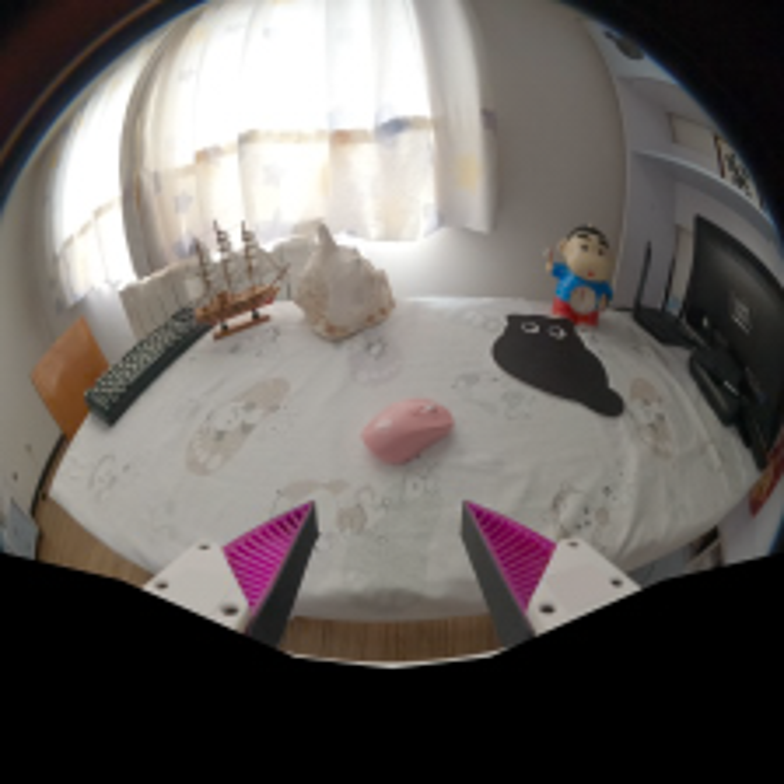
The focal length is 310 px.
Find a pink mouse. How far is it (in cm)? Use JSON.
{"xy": [400, 432], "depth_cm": 33.2}
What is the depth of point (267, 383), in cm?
44.5
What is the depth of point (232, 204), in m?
0.658
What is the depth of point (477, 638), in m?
0.738
